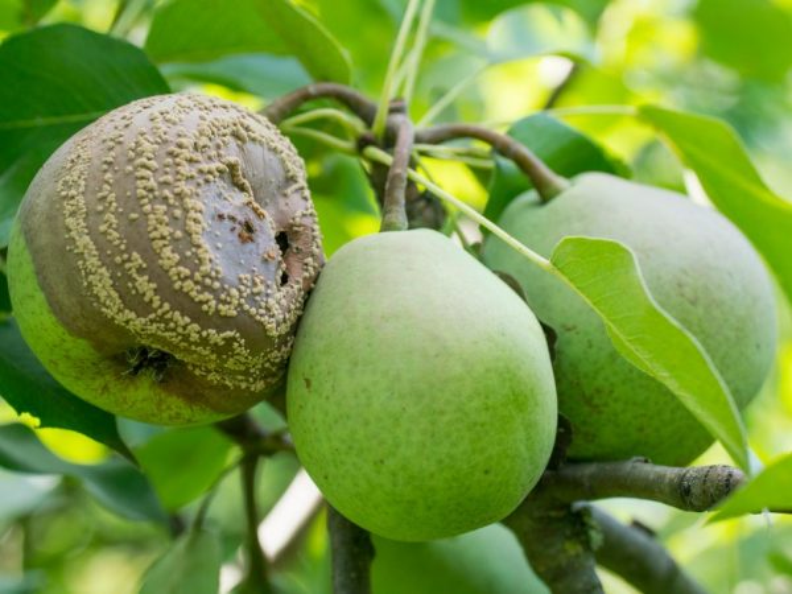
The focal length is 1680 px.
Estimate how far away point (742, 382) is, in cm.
39.6
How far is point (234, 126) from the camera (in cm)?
35.8
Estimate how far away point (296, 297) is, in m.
0.357
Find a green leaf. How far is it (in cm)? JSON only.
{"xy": [651, 333], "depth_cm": 33.0}
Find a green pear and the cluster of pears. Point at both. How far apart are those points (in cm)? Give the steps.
Green pear: pixel (166, 259), depth ≈ 33.4 cm
Cluster of pears: pixel (378, 322), depth ≈ 34.0 cm
Difference across the image ≈ 4.4 cm
Depth difference = 34.0 − 33.4 = 0.6 cm
Straight-line distance = √(difference across the image² + depth difference²) = √(4.4² + 0.6²) = 4.4 cm
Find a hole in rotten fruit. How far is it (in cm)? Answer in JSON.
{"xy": [283, 248], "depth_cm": 36.5}
